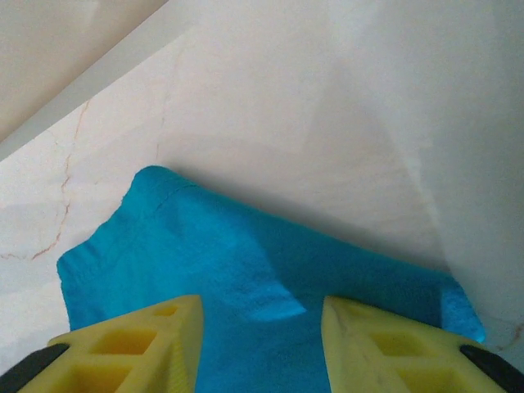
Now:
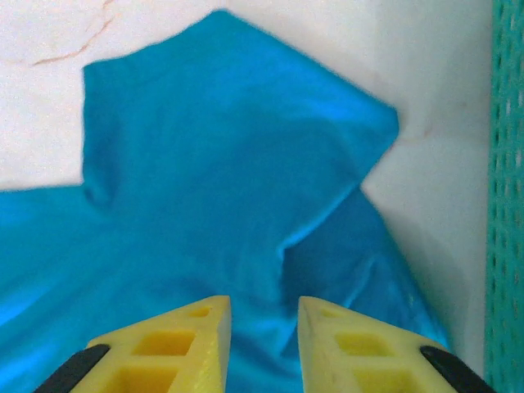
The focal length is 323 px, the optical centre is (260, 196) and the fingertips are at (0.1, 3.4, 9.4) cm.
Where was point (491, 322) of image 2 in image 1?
out of view
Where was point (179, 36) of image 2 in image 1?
[120, 211]
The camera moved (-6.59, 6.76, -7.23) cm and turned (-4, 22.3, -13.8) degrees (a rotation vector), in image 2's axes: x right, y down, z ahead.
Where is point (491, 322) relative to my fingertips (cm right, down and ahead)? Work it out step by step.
Match in image 1: out of view, so can't triangulate
Estimated depth ≈ 14.8 cm
Right of the camera = (x − centre x) × depth ÷ focal length = (491 − 260) × 14.8 ÷ 323 = 10.6 cm
Down from the camera = (y − centre y) × depth ÷ focal length = (322 − 196) × 14.8 ÷ 323 = 5.8 cm
From the fingertips = (right, down, depth) − fingertips = (10.6, 5.8, 14.8) − (0.1, 3.4, 9.4) = (10.5, 2.4, 5.4) cm
Between the fingers? no
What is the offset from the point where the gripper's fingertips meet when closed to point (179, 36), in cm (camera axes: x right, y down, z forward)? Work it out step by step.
Match in image 1: (120, 211)
Lens distortion: small
Without the rotation = (120, 211) rotated by (4, -22.3, 13.8) degrees = (-67, 126)
Parallax in x = -67 − 179 = -246 px
Pixels from centre = -67 − 260 = -327 px
Depth = (focal length × move right − pixels from centre × move ahead) ÷ parallax = (323 × (-6.59) − (-327) × (-7.23)) ÷ (-246) = (-2128.57 − 2364.21) ÷ (-246) = -4492.78 ÷ (-246) = 18.3 cm
Right of the camera = (x − centre x) × depth ÷ focal length = (179 − 260) × 18.3 ÷ 323 = -4.6 cm
Down from the camera = (y − centre y) × depth ÷ focal length = (36 − 196) × 18.3 ÷ 323 = -9.1 cm
From the fingertips = (right, down, depth) − fingertips = (-4.6, -9.1, 18.3) − (0.1, 3.4, 9.4) = (-4.7, -12.5, 8.9) cm
Between the fingers? no
